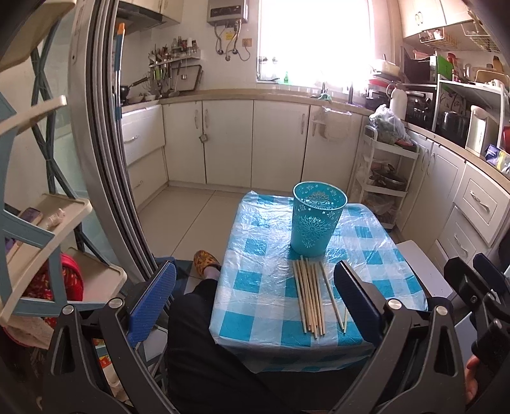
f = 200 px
Relative to where the plastic bag seen at x=390, y=128 is in the frame, is the teal cut-out basket seen at x=324, y=211 up or down?
down

From the plastic bag seen at x=390, y=128 to the white rolling shelf cart seen at x=369, y=135: what is the 3D move in camera-relative left/right, up/down and forward/back?
6.9 cm to the left, 0.9 cm down, 14.7 cm forward

Is the measured width of the teal cut-out basket seen at x=324, y=211 below 20 cm?
yes

